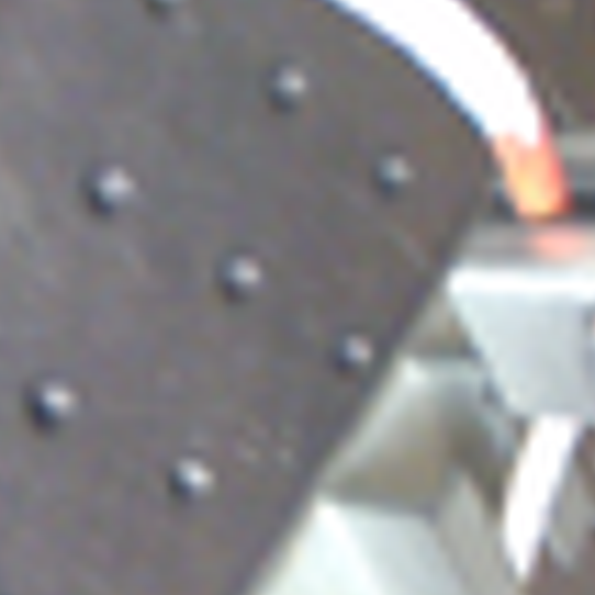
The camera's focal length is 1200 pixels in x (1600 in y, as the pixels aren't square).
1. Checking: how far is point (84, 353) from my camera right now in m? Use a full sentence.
The distance between the lens and point (84, 353) is 0.168 m.
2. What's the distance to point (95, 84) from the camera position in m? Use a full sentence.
Point (95, 84) is at a depth of 0.169 m.
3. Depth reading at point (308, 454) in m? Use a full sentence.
The distance from the camera to point (308, 454) is 0.193 m.
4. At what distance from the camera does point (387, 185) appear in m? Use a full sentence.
From where the picture was taken, point (387, 185) is about 0.208 m away.
